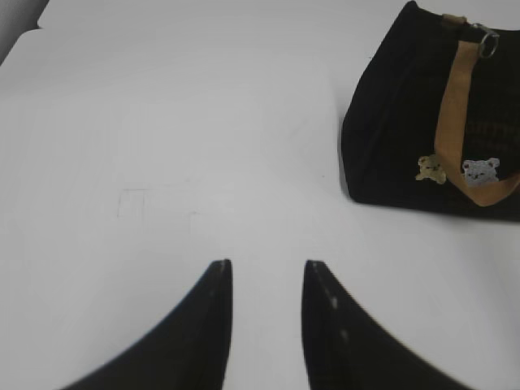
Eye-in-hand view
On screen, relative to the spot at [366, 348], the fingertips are higher.
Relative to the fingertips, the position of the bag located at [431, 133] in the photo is higher.
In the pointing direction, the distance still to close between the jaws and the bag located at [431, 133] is 10 inches.
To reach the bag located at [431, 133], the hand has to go right.
